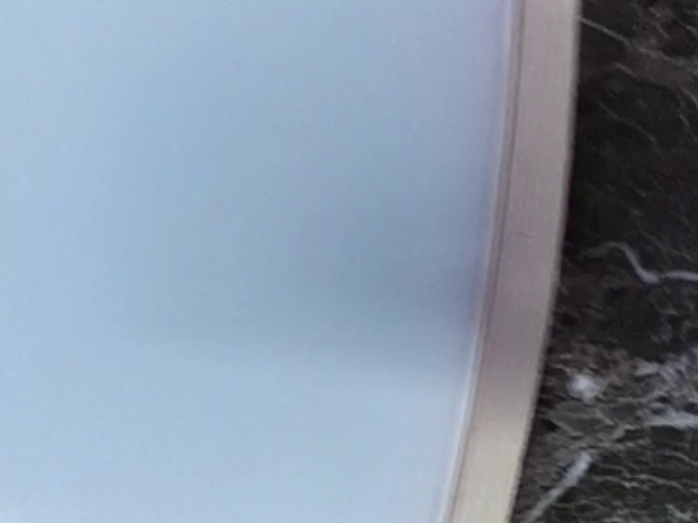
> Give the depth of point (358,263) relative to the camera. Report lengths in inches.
Around 6.8 in
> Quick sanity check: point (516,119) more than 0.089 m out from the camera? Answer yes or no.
Yes
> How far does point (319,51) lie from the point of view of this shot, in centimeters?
Around 17.2 cm
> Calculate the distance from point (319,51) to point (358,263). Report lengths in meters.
Around 0.061 m
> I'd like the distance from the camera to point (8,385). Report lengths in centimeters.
Around 17.9 cm
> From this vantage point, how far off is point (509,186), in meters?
Around 0.167 m
